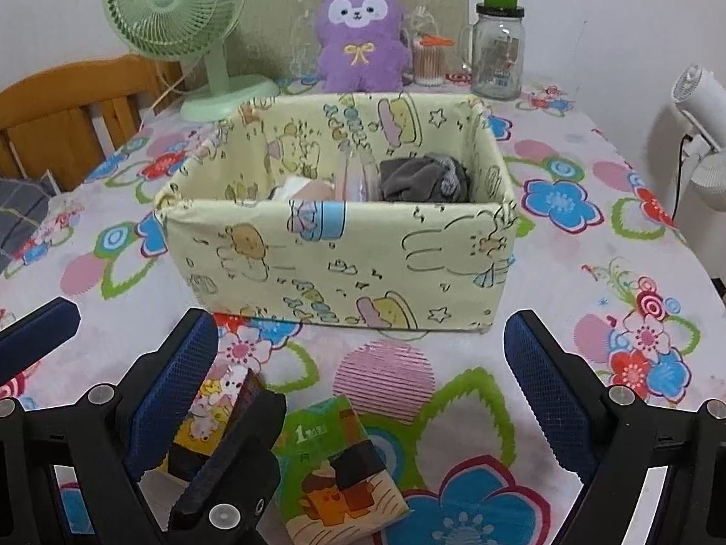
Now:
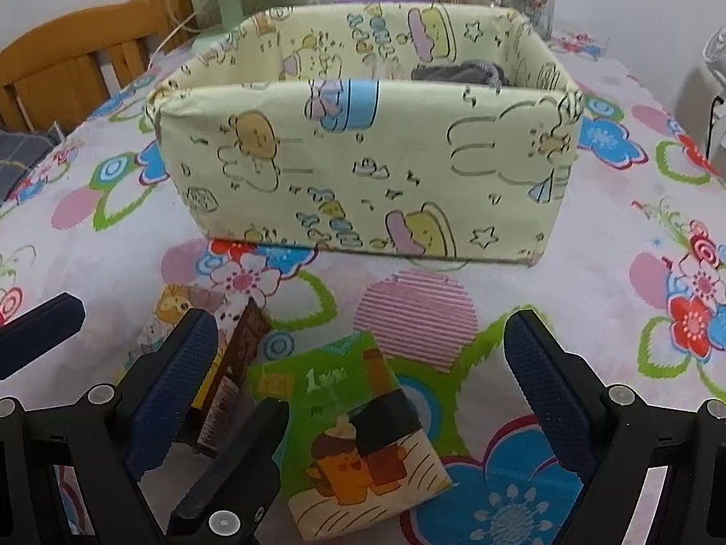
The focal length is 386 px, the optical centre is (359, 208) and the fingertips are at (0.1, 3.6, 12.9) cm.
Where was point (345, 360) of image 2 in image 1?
[325, 418]
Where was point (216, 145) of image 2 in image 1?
[215, 245]
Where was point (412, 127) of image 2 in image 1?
[374, 238]
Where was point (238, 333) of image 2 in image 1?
[240, 398]
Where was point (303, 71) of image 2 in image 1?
[286, 156]
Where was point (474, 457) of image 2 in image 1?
[431, 490]
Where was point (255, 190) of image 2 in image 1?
[249, 280]
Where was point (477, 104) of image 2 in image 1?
[425, 220]
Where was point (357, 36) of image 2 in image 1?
[333, 124]
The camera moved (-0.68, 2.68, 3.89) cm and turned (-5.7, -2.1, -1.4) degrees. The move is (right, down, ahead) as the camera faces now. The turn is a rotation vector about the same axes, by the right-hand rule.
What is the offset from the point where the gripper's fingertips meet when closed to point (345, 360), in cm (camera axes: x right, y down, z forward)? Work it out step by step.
Match in image 1: (325, 418)
Lens distortion: too large to triangulate
Depth ≈ 13.5 cm
Right of the camera ≈ -0.5 cm
Down from the camera ≈ 5.6 cm
Offset = (right, down, depth) − fingertips = (-0.5, 5.6, 13.5) − (0.1, 3.6, 12.9) = (-0.6, 2.0, 0.6) cm
Would closing now pinch that exact spot? no
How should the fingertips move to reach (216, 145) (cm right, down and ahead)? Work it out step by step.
Match in image 1: (215, 245)
Lens distortion: too large to triangulate
Depth ≈ 16.4 cm
Right of the camera ≈ -6.5 cm
Down from the camera ≈ -2.9 cm
Offset = (right, down, depth) − fingertips = (-6.5, -2.9, 16.4) − (0.1, 3.6, 12.9) = (-6.6, -6.5, 3.5) cm
Would closing now pinch that exact spot? no
